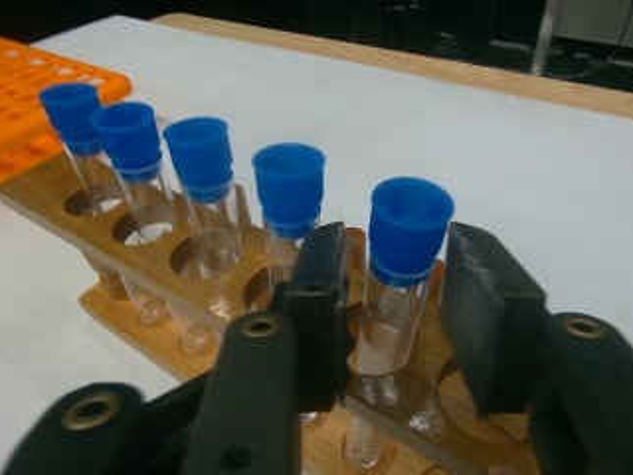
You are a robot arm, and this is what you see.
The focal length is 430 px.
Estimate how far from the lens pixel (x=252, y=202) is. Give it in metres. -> 0.295 m
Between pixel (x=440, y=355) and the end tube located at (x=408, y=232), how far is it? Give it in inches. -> 1.2 in
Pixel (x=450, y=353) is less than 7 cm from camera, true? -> no
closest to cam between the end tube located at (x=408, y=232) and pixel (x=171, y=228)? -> the end tube located at (x=408, y=232)
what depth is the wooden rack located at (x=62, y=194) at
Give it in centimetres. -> 17.0 cm
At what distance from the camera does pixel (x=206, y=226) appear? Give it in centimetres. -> 12.6 cm
